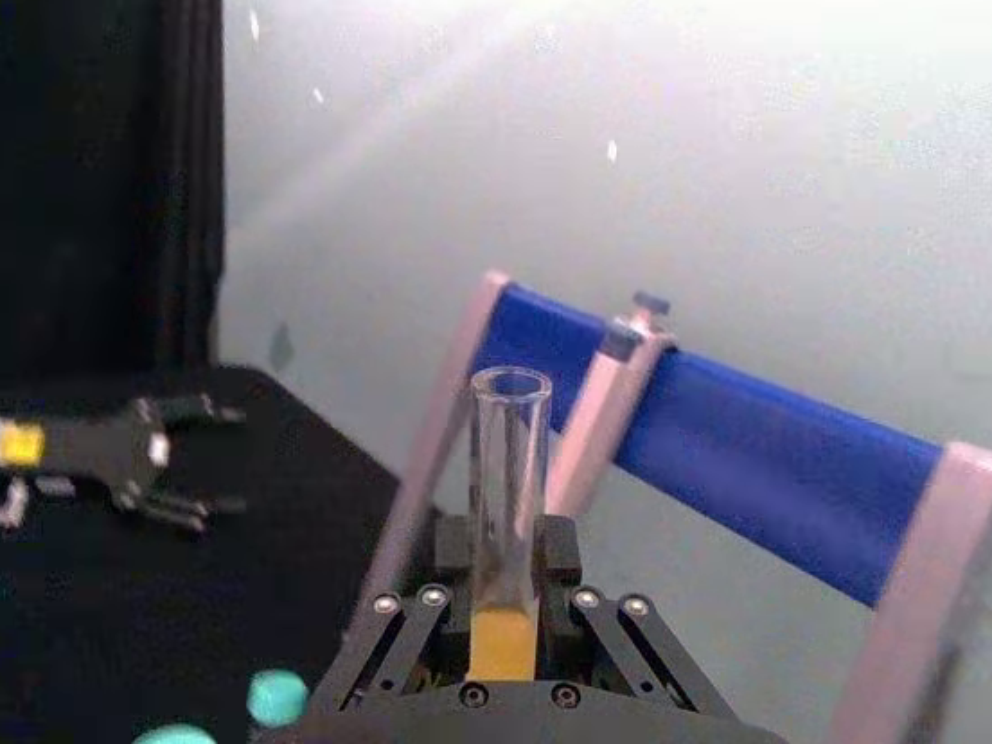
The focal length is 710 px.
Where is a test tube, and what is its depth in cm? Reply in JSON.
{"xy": [498, 538], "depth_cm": 13.9}
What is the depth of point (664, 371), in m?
0.360
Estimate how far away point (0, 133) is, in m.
0.845
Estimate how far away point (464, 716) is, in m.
0.095
